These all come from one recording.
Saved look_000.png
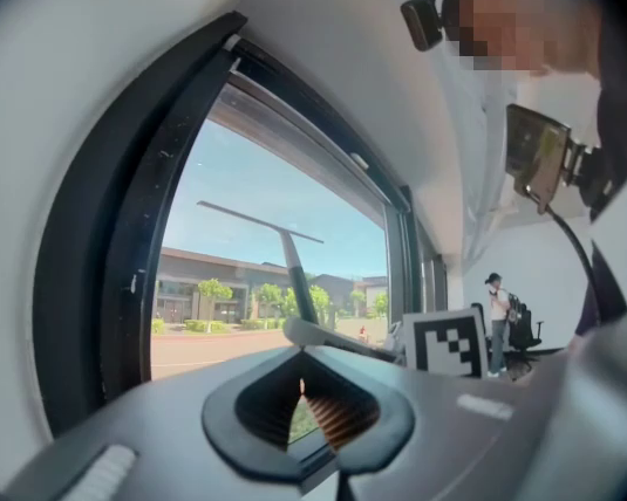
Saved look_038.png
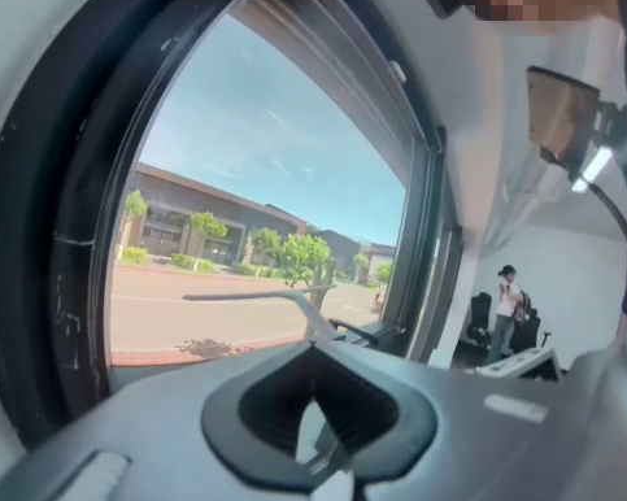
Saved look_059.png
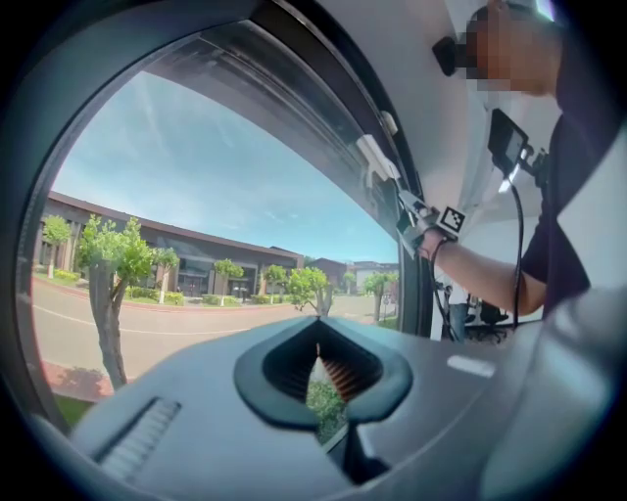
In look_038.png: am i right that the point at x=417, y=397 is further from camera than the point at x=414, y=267 no
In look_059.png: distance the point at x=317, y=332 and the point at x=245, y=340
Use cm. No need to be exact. 5 centimeters
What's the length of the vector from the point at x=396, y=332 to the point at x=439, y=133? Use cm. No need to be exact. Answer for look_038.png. 82 centimeters
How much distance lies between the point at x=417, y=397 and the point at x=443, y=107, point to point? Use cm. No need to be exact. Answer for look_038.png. 87 centimeters
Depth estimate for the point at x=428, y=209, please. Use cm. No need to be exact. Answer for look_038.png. 66 centimeters
